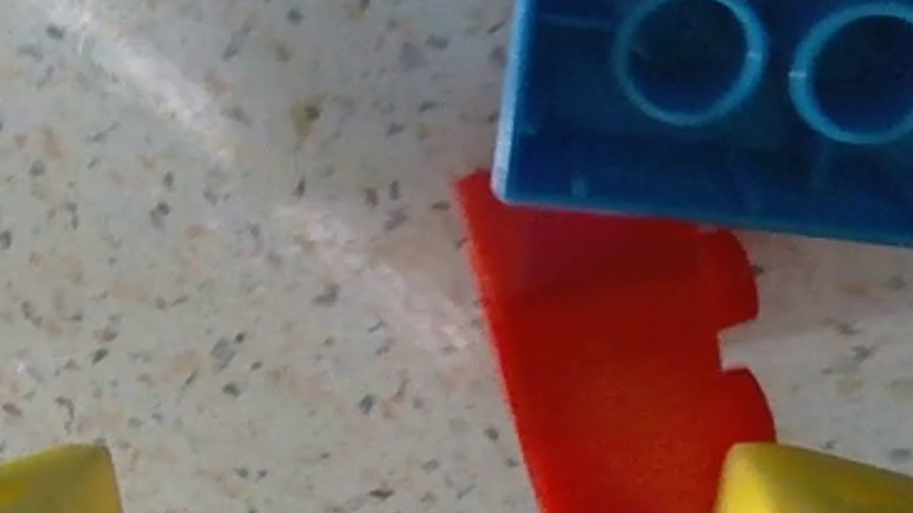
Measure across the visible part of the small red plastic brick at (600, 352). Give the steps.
Real span ~ 2.7 cm
Opposite edges: (501, 378), (756, 314)
Apparent span = sqrt((756 - 501)**2 + (378 - 314)**2) = 263 px
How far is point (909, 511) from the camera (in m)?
0.074
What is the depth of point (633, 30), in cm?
9.0
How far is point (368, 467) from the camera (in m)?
0.136
